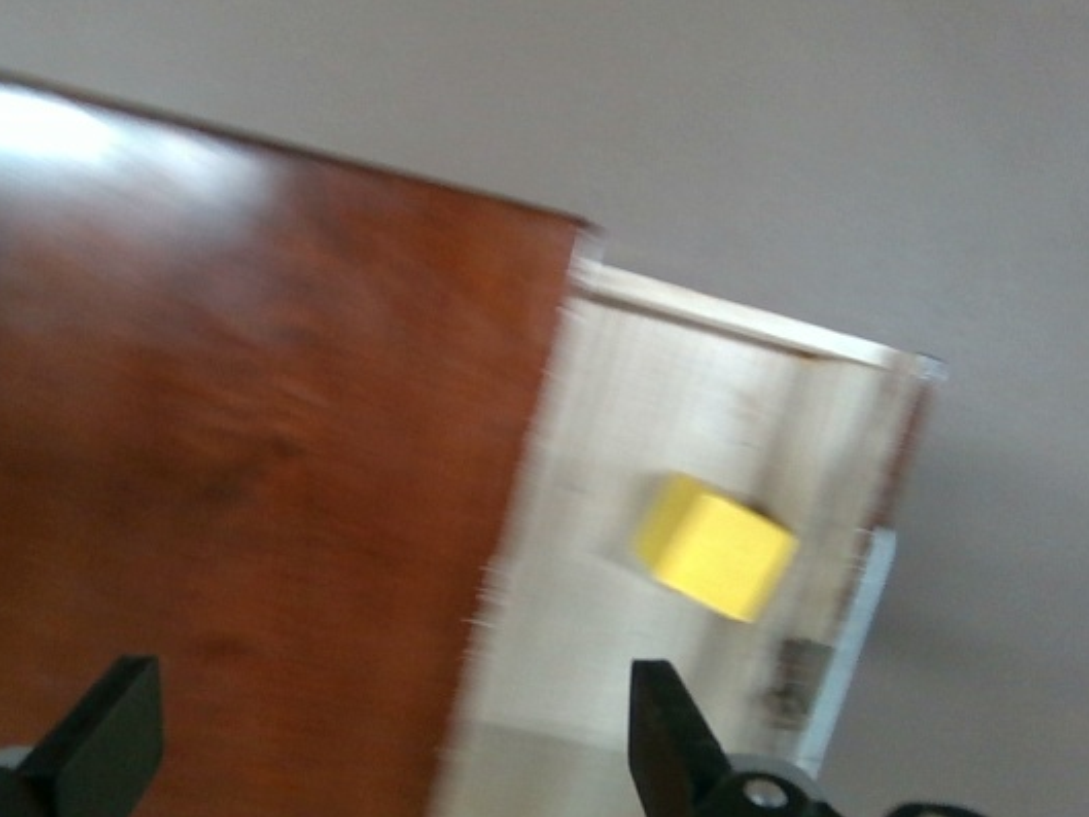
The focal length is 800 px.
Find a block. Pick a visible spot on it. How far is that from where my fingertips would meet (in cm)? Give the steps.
Where the fingertips would meet: pixel (394, 701), depth: about 16.4 cm
Block: pixel (719, 546), depth: about 39.9 cm
Forward = object depth - fingertip depth = 39.9 - 16.4 = 23.5 cm
Right of the fingertips: about 14.8 cm
Down from the fingertips: about 1.1 cm
Distance = sqrt(forward^2 + right^2 + down^2) = sqrt(23.5^2 + 14.8^2 + 1.1^2) = 27.8 cm
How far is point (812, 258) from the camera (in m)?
0.52
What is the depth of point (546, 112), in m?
0.51
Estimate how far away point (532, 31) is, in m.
0.51
